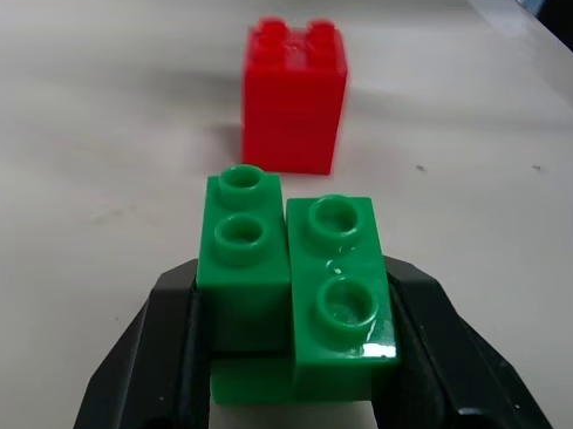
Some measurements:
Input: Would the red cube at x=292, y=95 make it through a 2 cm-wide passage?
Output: Nope
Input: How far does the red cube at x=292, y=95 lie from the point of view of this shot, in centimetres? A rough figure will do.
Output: 15 cm
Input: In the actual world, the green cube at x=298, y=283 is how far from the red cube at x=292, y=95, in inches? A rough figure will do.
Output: 3 in
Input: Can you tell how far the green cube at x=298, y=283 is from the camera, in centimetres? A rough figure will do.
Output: 8 cm
